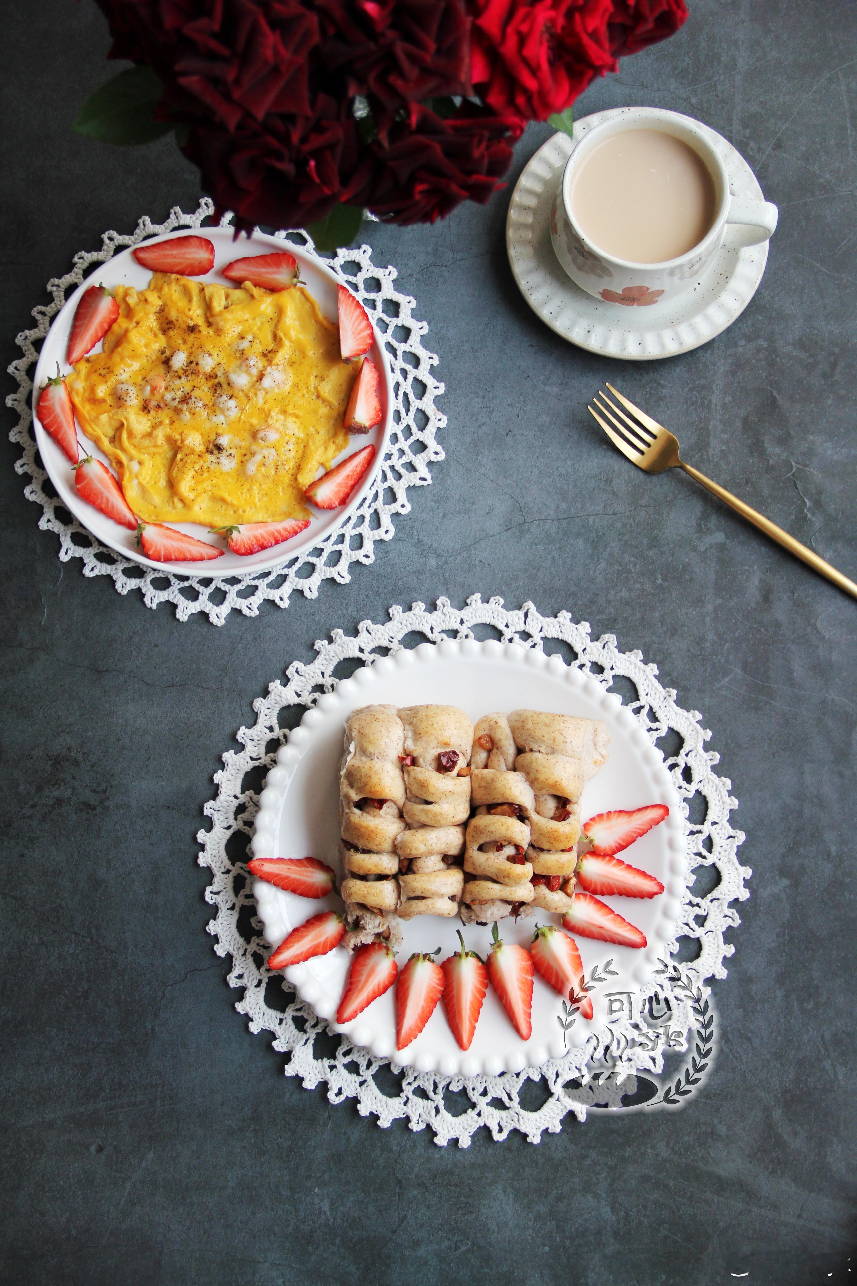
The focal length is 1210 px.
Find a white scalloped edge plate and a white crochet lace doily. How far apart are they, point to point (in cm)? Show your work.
White scalloped edge plate: at (318, 836), depth ≈ 63.4 cm
White crochet lace doily: at (641, 1015), depth ≈ 64.0 cm
Gap in the image plane ≈ 19.6 cm
Depth gap = 64.0 - 63.4 = 0.6 cm
Total distance = √(gap in the image plane² + depth gap²) = √(19.6² + 0.6²) = 19.6 cm
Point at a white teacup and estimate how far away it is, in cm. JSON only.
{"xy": [668, 272], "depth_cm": 60.3}
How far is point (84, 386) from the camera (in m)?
0.644
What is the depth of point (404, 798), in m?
0.589
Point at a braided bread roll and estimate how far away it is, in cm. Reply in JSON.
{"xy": [370, 822], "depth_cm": 57.9}
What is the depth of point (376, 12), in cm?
39.7
